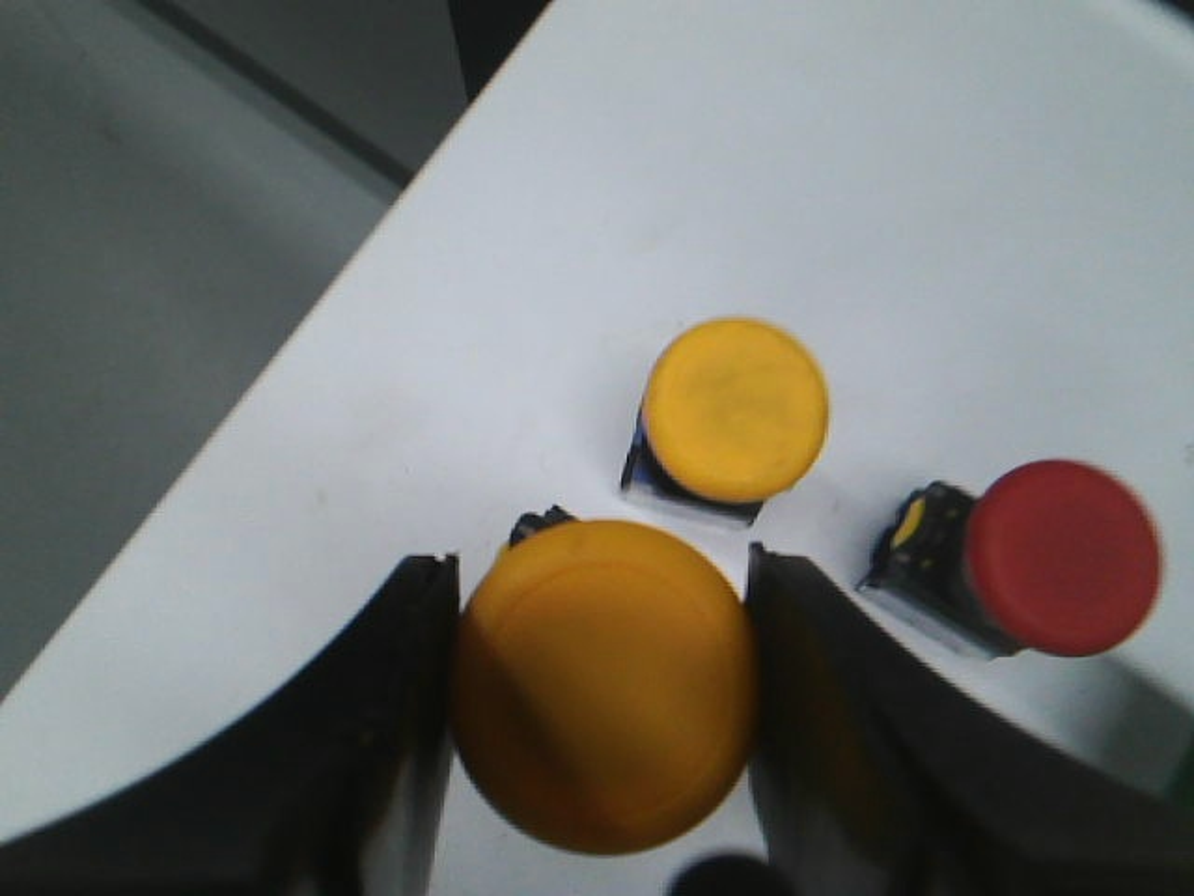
If someone wrongly assumed the yellow button seen at (x=607, y=676) and the red button seen at (x=1064, y=549) were equally far from the camera, would they underestimate or overestimate how big the yellow button seen at (x=607, y=676) is compared with the red button seen at (x=1064, y=549)? -> overestimate
A hand reaching in from which edge of the photo is less likely to knock the red button seen at (x=1064, y=549), left or right? -> left
To drag the red button seen at (x=1064, y=549) toward the centre of the photo, which way should it be pulled, right or left? -> left
Using a camera frame where z increases straight out from the lens, is the z value of the yellow button seen at (x=607, y=676) larger than that of the red button seen at (x=1064, y=549)? -> no
